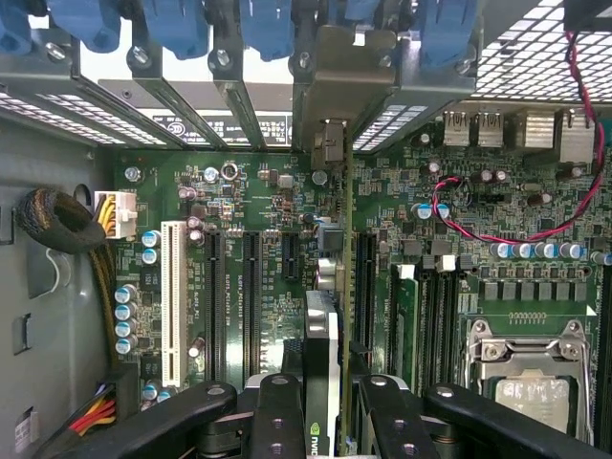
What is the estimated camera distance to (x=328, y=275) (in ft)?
0.497

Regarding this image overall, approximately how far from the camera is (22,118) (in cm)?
13.1

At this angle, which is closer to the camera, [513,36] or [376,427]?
[376,427]

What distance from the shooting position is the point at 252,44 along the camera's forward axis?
0.087 meters

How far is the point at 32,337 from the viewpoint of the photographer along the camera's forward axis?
0.151 metres

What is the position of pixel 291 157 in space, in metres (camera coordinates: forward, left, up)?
(0.205, 0.008, 0.042)

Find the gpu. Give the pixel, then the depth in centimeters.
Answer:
(323, 336), 12.5 centimeters

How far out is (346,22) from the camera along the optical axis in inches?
3.52

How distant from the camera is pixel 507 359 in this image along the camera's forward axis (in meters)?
0.211

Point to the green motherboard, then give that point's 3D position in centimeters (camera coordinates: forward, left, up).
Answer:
(249, 201), at (20.5, 3.0, 1.8)

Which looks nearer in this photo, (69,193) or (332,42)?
(332,42)

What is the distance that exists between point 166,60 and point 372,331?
0.166 meters

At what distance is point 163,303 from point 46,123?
9.8cm

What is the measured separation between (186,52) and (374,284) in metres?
0.152

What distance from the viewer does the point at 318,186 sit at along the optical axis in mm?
206

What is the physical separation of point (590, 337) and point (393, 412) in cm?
19.5

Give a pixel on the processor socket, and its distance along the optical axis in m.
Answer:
(531, 374), 0.210 m

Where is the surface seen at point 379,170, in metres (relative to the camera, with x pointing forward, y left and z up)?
(0.206, -0.041, 0.035)

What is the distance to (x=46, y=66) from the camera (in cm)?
9.3

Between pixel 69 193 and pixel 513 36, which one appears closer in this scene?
pixel 513 36
